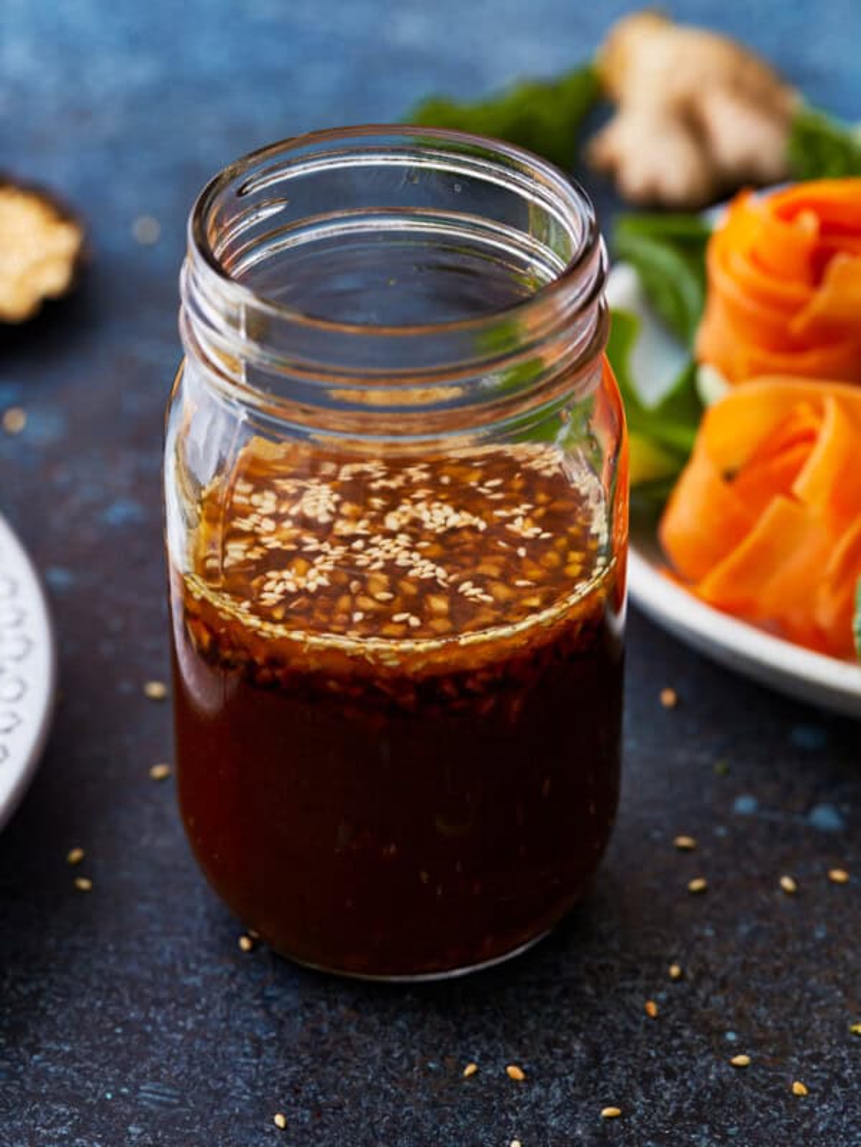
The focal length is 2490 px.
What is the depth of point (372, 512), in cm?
41.1
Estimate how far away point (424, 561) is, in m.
0.407
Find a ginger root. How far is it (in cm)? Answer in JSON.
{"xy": [688, 113], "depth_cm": 66.2}
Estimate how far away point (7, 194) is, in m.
0.630
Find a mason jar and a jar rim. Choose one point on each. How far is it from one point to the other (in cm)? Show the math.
Mason jar: pixel (395, 551), depth ≈ 40.7 cm
Jar rim: pixel (406, 135), depth ≈ 42.6 cm
Gap in the image plane ≈ 7.1 cm
Depth gap = 42.6 - 40.7 = 1.9 cm
Straight-line distance = √(gap in the image plane² + depth gap²) = √(7.1² + 1.9²) = 7.3 cm
